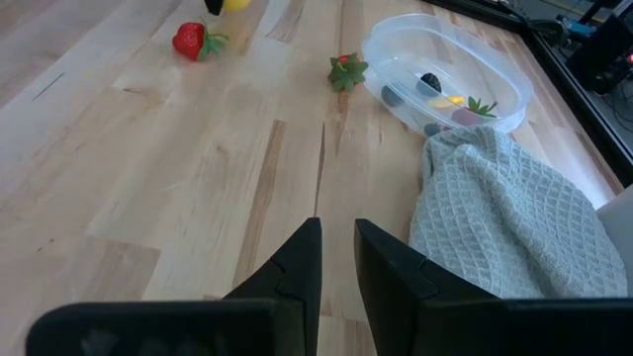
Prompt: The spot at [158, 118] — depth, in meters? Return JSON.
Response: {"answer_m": 0.244}

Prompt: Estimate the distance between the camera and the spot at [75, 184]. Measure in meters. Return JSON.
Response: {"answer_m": 0.195}

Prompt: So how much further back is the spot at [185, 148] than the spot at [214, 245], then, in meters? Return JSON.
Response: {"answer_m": 0.037}

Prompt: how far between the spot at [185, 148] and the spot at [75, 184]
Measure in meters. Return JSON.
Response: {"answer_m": 0.069}

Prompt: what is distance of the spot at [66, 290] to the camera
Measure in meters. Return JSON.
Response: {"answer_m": 0.161}

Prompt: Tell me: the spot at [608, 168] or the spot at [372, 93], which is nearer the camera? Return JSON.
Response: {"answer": "spot at [372, 93]"}

